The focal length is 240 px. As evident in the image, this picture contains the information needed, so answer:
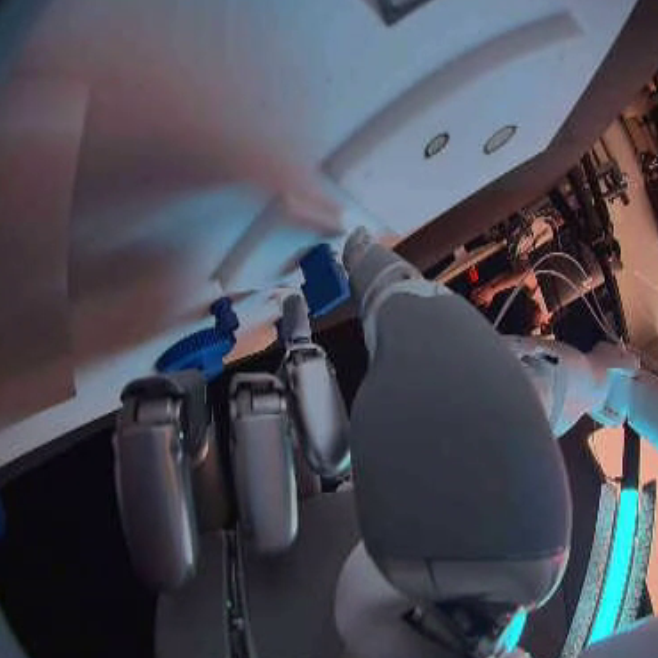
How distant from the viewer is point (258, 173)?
0.071 meters

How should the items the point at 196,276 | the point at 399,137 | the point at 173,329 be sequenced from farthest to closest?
1. the point at 173,329
2. the point at 196,276
3. the point at 399,137

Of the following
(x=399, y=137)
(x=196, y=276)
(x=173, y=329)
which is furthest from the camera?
(x=173, y=329)

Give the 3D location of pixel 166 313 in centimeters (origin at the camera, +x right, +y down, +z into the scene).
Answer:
(-8.3, -0.7, 10.8)

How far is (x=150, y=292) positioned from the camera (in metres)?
0.086

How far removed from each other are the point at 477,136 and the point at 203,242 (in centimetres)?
12.7

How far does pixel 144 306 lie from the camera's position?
9.1 cm

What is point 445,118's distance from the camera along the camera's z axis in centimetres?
7.1

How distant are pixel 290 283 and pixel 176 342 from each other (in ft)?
0.269

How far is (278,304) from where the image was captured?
0.208 m

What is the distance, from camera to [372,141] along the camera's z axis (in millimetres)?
75

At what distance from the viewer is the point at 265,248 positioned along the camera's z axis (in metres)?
0.100

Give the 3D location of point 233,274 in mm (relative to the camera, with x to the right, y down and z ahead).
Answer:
(-43, -20, 105)

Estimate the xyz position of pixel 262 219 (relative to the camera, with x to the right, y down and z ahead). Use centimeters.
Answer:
(-2.7, -3.5, 9.1)

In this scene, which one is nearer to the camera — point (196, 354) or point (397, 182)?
point (397, 182)

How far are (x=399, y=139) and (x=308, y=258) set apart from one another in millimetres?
68

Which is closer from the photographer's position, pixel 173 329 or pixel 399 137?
pixel 399 137

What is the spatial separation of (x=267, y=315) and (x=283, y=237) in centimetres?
12.0

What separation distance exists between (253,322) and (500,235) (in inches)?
61.66

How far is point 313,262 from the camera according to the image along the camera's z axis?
12.6 centimetres

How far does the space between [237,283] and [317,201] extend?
0.159ft

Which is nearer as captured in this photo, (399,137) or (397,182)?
(399,137)

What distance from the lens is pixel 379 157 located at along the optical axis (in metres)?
0.081
